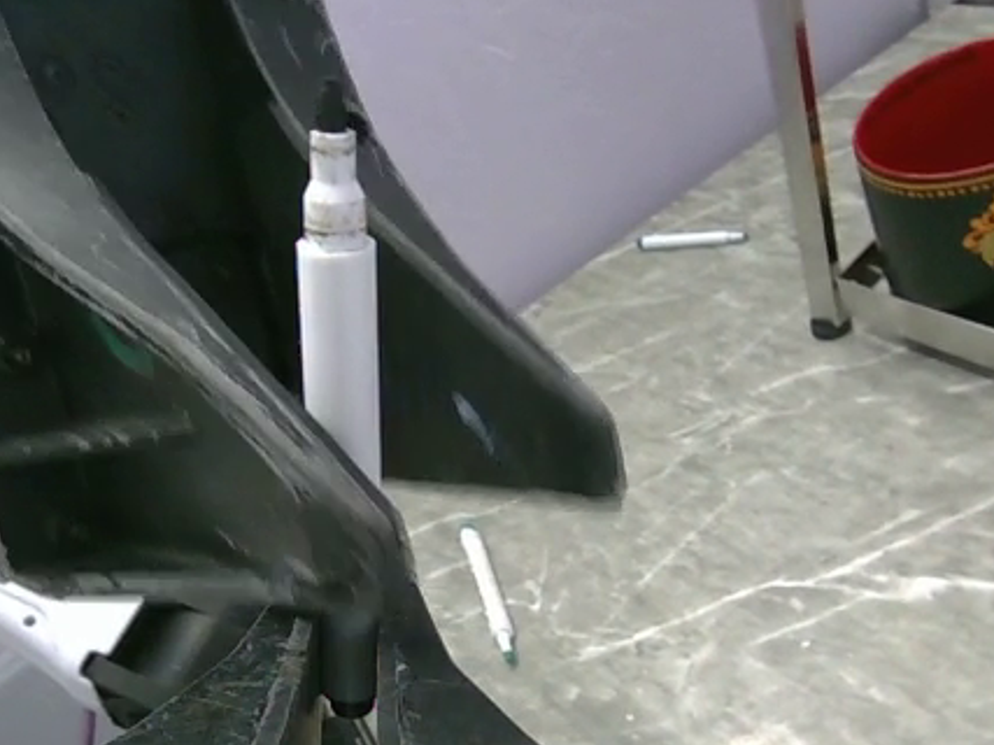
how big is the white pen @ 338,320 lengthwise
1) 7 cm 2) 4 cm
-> 2) 4 cm
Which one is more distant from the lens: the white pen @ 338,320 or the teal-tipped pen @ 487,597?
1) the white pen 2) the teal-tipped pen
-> 2) the teal-tipped pen
